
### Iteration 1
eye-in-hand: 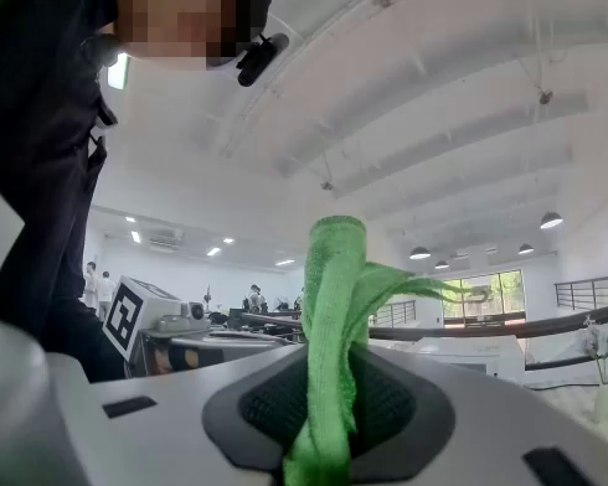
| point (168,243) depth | 4.80 m. |
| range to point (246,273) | 5.65 m. |
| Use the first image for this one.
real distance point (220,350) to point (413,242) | 6.41 m. |

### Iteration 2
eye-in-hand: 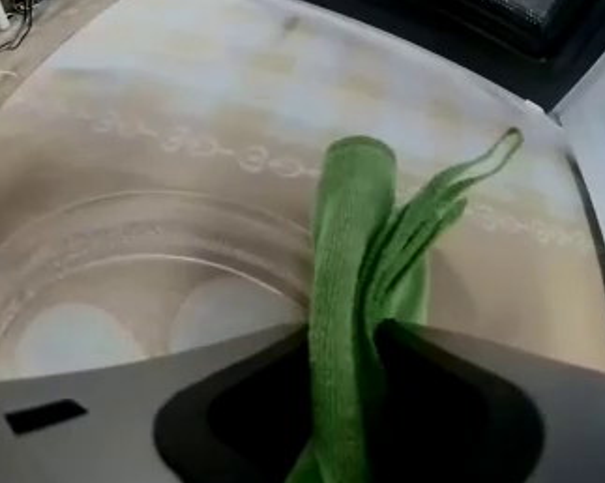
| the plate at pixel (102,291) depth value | 0.12 m. |

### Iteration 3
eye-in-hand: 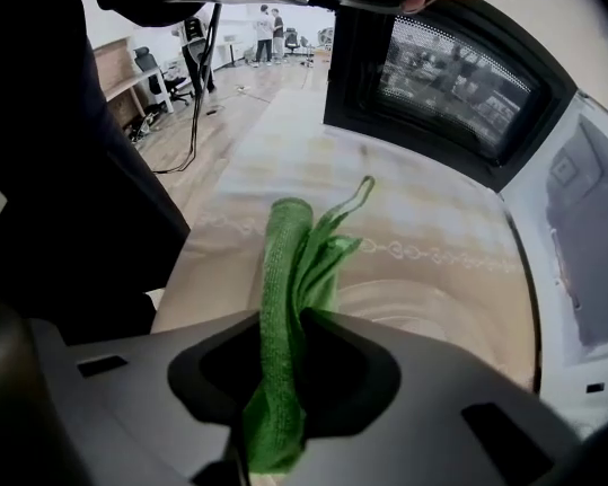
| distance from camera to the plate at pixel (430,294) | 0.15 m. |
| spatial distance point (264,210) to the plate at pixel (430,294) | 0.19 m. |
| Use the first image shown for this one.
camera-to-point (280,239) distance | 3.50 m. |
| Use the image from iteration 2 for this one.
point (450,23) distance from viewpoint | 0.17 m. |

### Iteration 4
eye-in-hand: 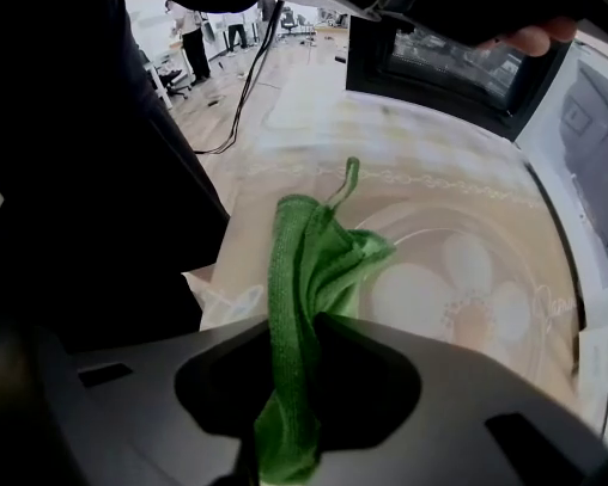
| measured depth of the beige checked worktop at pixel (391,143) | 0.21 m. |

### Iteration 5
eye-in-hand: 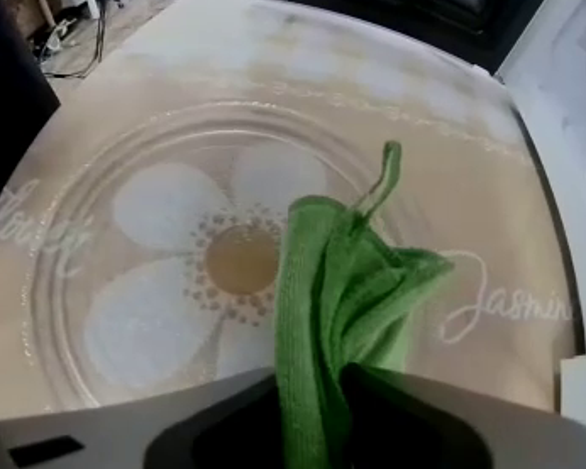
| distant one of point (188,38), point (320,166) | Point (188,38). |
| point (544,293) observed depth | 0.14 m. |
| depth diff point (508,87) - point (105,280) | 0.10 m. |
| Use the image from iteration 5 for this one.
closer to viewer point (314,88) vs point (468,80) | Point (314,88). |

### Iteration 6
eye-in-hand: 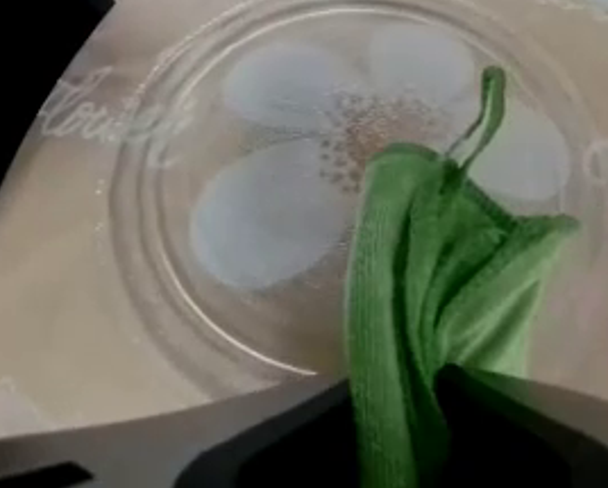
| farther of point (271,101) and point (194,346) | Point (271,101). |
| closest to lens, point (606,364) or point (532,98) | Point (606,364). |
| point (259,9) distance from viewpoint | 0.19 m. |
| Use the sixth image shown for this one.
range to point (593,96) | 0.14 m. |
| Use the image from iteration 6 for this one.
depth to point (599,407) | 0.06 m. |
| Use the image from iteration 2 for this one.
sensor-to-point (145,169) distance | 0.15 m. |
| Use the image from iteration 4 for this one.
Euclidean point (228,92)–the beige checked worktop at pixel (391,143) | 2.79 m. |
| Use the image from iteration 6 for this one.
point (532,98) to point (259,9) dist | 0.17 m. |
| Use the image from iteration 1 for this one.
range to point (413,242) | 5.43 m. |
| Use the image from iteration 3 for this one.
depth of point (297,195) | 0.19 m. |
